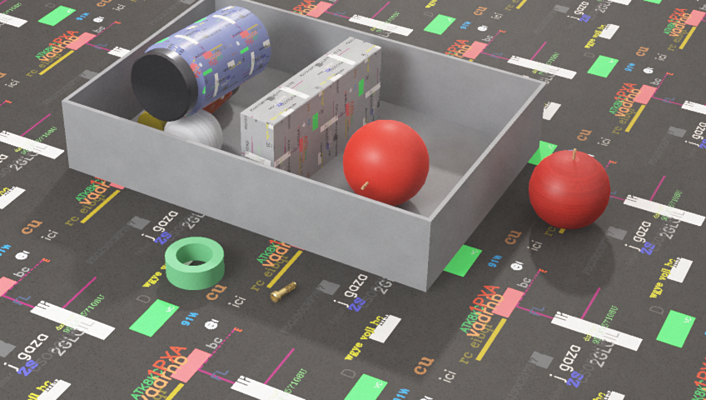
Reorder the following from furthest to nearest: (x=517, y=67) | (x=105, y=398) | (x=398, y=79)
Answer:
(x=517, y=67), (x=398, y=79), (x=105, y=398)

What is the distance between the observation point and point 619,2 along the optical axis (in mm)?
1644

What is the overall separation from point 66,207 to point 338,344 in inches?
12.28

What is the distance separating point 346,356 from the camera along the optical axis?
1.129m

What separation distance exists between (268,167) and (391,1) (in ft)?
1.583

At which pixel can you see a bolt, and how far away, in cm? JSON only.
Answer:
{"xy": [282, 292], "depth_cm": 118.3}

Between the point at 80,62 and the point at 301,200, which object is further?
the point at 80,62

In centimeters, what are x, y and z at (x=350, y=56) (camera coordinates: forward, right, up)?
(134.3, -0.3, 13.8)

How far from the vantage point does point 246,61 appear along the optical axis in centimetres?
132.5

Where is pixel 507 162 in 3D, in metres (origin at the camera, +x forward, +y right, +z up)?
(1.303, 0.144, 0.035)

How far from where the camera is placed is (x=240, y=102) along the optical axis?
4.713 ft

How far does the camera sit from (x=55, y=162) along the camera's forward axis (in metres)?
1.346

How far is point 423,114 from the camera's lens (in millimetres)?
1426

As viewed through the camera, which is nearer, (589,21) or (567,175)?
(567,175)

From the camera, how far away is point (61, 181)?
4.332 feet

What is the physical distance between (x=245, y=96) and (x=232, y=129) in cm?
6.5

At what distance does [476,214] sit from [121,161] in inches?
13.13

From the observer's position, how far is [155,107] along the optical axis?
128.3 cm
